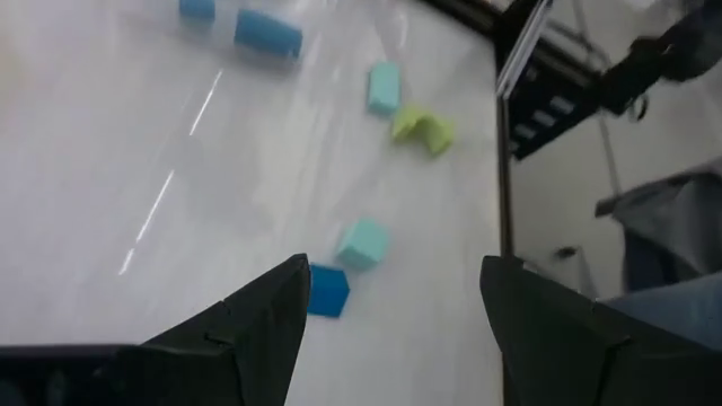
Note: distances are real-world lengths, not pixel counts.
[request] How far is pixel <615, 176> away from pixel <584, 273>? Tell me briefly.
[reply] It comes to 0.791 m.
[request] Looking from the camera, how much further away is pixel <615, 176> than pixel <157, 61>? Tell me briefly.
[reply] That's about 1.761 m.
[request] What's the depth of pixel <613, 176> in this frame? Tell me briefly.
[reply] 2.058 m, roughly.
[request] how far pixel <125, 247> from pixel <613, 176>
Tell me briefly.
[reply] Estimated: 2.410 m.
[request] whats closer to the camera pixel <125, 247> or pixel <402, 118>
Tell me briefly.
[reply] It looks like pixel <125, 247> is nearer.
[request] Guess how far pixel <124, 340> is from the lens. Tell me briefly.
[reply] Around 0.225 m.
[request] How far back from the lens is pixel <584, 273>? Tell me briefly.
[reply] The depth is 1.620 m.
